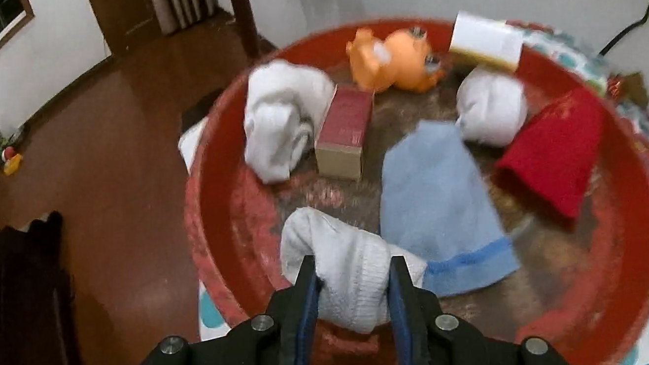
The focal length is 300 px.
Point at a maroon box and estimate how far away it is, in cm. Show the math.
Pixel: (348, 130)
Opposite edges: (321, 128), (364, 135)
Span in the image = √((364 - 321)² + (135 - 128)²) = 44 px
Real span ≈ 2.7 cm
Depth = focal length · real span / span in the image = 300 · 2.7 / 44 = 18.4 cm
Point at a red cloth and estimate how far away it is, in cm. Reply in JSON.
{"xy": [552, 153], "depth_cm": 15.9}
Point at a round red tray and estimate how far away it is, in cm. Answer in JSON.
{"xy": [207, 198], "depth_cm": 15.3}
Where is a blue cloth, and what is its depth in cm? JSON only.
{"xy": [433, 198], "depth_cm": 14.3}
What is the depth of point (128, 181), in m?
1.053
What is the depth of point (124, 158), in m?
1.133
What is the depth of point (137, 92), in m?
1.458
